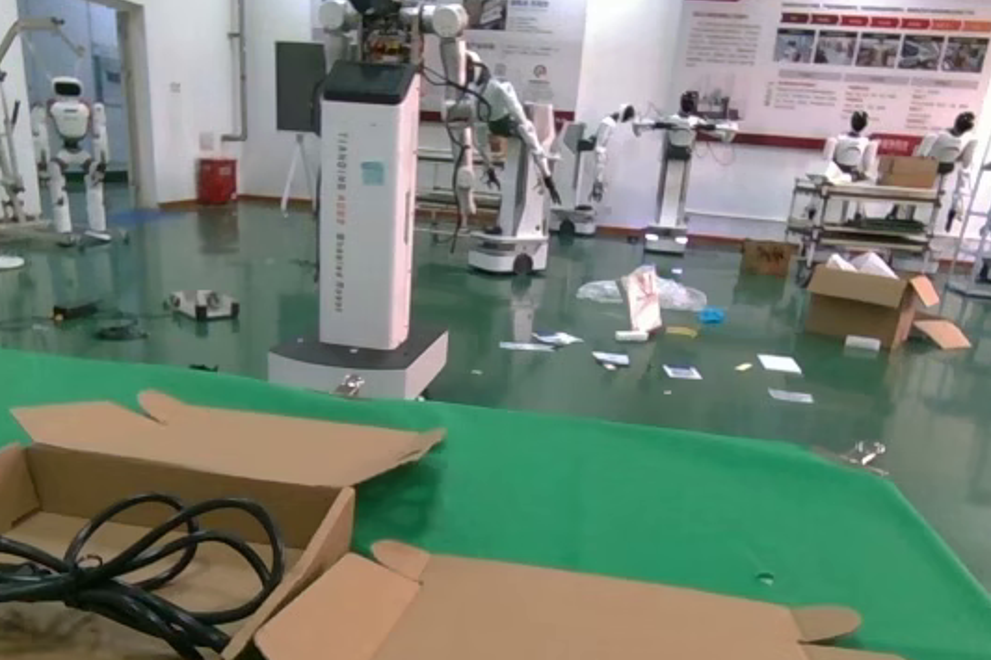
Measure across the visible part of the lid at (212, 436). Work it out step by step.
True size ≈ 31.0 cm
Endpoints: (16, 410), (408, 462)
Size in the image = √((408 − 16)² + (462 − 410)²) = 395 px
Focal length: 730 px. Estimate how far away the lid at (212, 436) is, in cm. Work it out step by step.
Depth = focal length × true size / size in the image = 730 × 31.0 / 395 = 57.3 cm
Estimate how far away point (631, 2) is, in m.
6.281
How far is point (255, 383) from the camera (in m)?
0.803
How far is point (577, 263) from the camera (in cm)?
623.1
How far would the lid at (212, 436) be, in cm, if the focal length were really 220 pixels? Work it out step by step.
Depth = focal length × true size / size in the image = 220 × 31.0 / 395 = 17.3 cm
